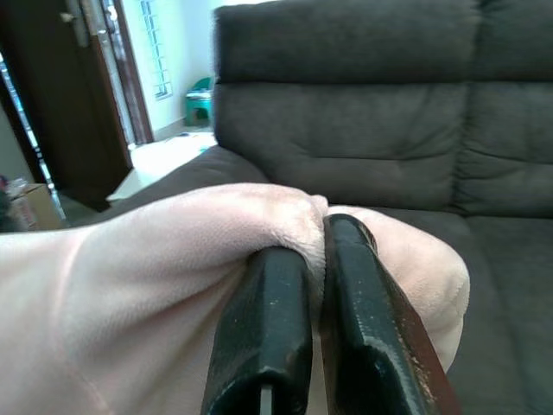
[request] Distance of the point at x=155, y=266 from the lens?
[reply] 8.4 cm.
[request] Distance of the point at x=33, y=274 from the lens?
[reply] 10.8 cm.
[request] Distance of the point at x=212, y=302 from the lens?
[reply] 8.8 cm.
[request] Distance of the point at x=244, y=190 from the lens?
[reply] 8.8 cm.
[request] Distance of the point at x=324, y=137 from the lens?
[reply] 90.8 cm.
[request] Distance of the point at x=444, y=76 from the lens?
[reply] 86.7 cm.
